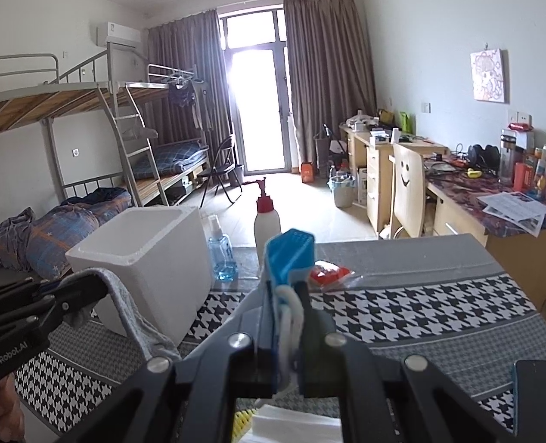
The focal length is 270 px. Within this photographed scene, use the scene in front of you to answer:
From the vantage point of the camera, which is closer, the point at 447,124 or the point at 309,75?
the point at 447,124

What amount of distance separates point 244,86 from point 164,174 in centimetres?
180.1

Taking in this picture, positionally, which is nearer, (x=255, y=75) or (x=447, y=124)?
(x=447, y=124)

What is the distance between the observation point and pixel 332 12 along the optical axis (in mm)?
2814

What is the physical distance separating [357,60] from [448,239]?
11.564 ft

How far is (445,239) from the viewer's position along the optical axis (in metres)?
0.522

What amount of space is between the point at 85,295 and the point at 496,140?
5.405ft

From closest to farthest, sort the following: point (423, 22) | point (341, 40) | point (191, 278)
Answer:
1. point (191, 278)
2. point (423, 22)
3. point (341, 40)

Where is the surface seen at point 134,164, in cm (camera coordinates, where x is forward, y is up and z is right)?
(319.4, 77.8, -189.5)

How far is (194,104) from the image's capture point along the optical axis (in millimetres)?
3184

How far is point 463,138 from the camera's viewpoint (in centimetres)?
133.1

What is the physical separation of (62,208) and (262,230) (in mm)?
1548

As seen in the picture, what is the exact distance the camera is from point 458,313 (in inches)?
12.76

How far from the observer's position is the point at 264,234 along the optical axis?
0.402 meters

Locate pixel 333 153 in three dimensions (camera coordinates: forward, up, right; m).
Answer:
(3.107, 0.832, 0.742)

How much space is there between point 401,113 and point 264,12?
266.3cm

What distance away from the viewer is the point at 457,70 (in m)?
1.200

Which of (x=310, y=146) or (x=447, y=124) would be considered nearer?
(x=447, y=124)

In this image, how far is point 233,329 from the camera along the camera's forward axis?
8.5 cm

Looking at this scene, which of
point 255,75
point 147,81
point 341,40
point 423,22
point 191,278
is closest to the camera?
point 191,278

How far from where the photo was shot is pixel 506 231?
1.650 feet

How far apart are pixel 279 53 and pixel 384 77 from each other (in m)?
1.571

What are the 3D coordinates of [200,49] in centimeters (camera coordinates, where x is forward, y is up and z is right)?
(320.1, 254.4, -111.2)
